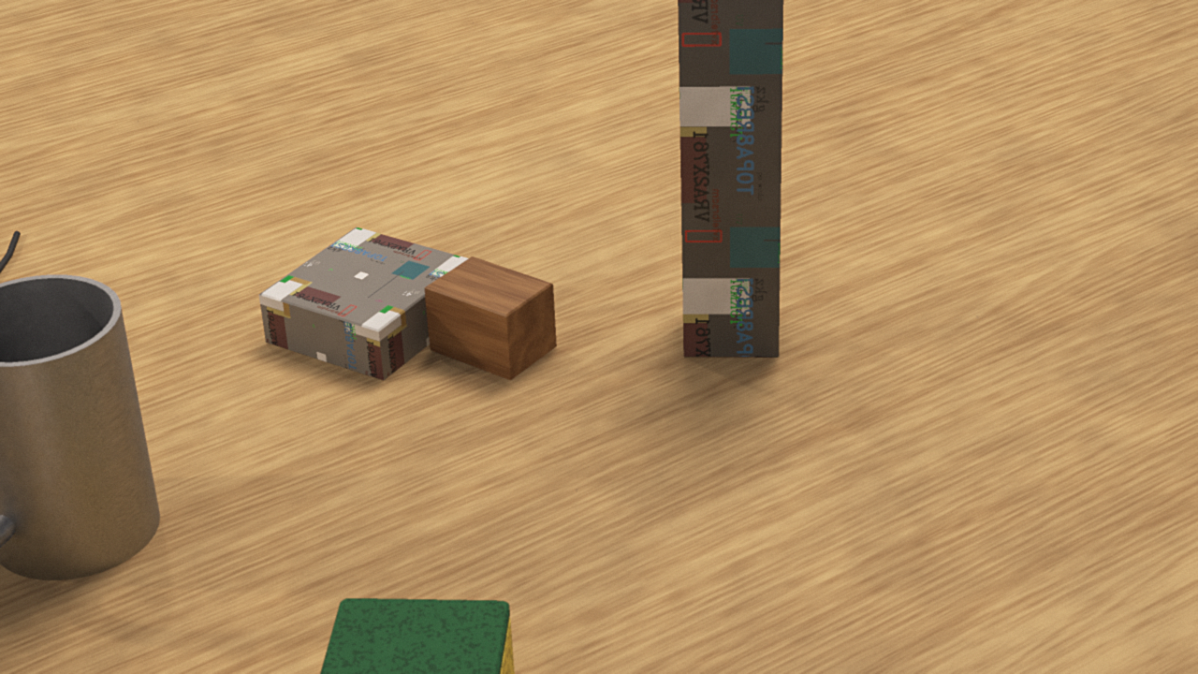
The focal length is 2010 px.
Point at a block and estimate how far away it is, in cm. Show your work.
Pixel: (490, 317)
Opposite edges: (425, 295), (556, 340)
Size in the image = sqrt((556 - 425)^2 + (340 - 295)^2) = 139 px
True size: about 6.9 cm
Distance = focal length * true size / size in the image = 2010 * 6.9 / 139 = 99.8 cm
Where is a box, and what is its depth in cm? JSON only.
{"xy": [357, 302], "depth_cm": 99.3}
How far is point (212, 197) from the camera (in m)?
1.160
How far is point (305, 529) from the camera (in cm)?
88.6
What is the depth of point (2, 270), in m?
1.093
